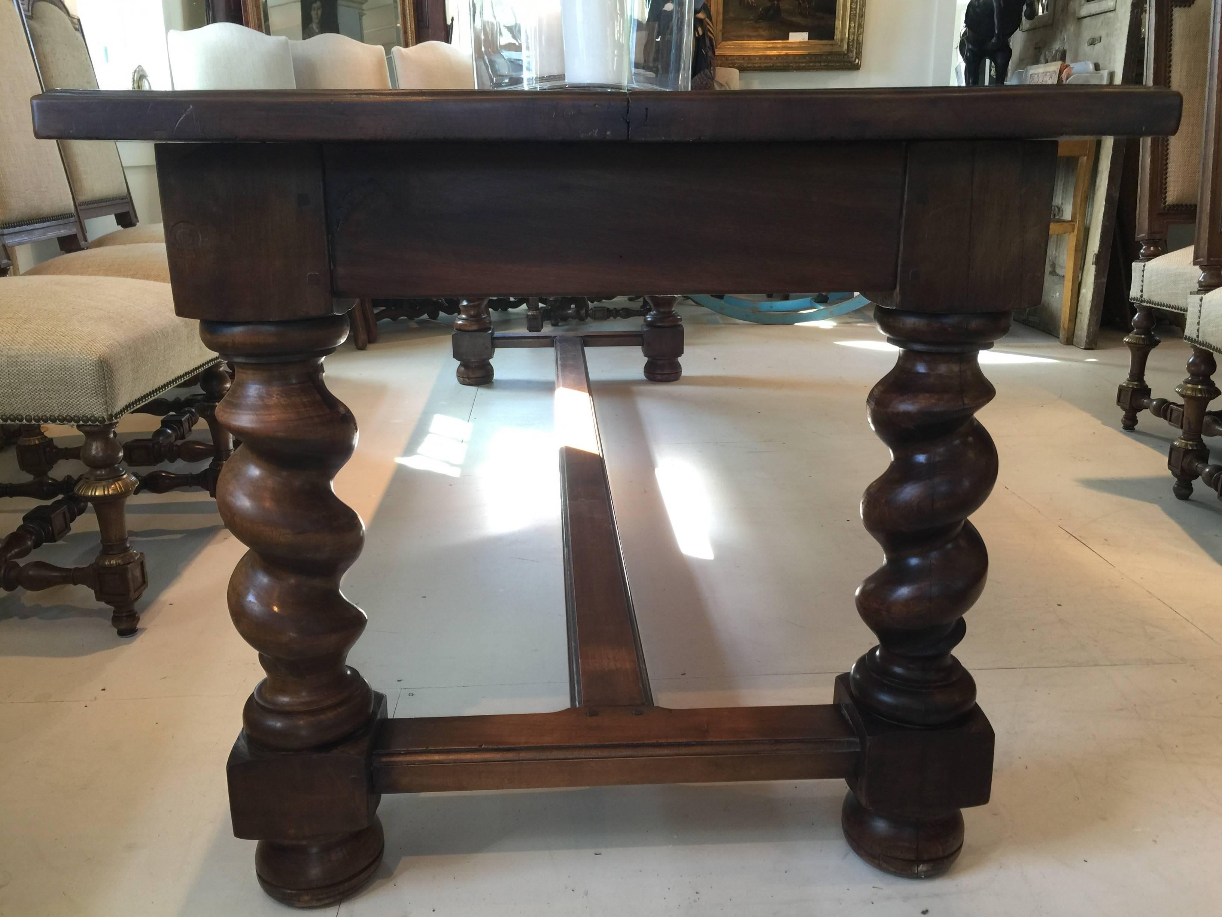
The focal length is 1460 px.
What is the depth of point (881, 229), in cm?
129.9
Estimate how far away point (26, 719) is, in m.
1.738
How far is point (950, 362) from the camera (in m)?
1.352
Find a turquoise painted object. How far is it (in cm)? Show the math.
Pixel: (782, 307)
Edges: (692, 301), (869, 303)
Span in the image = √((869 - 692)² + (303 - 301)²) = 177 px
True span ≈ 57.5 cm
Depth = focal length · true span / span in the image = 1460 · 57.5 / 177 = 474.3 cm
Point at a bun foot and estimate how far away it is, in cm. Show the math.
Pixel: (319, 867)
Edges: (259, 880), (381, 852)
Span in the image = √((381 - 259)² + (880 - 852)²) = 125 px
True span ≈ 12.3 cm
Depth = focal length · true span / span in the image = 1460 · 12.3 / 125 = 143.7 cm
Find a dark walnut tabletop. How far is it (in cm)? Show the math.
Pixel: (605, 111)
Edges: (40, 120), (1178, 111)
Span in the image = √((1178 - 40)² + (120 - 111)²) = 1138 px
True span ≈ 94.2 cm
Depth = focal length · true span / span in the image = 1460 · 94.2 / 1138 = 120.9 cm
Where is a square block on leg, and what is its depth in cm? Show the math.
Pixel: (919, 760)
Edges: (862, 748), (991, 777)
Span in the image = √((991 - 862)² + (777 - 748)²) = 132 px
True span ≈ 13.1 cm
Depth = focal length · true span / span in the image = 1460 · 13.1 / 132 = 144.9 cm
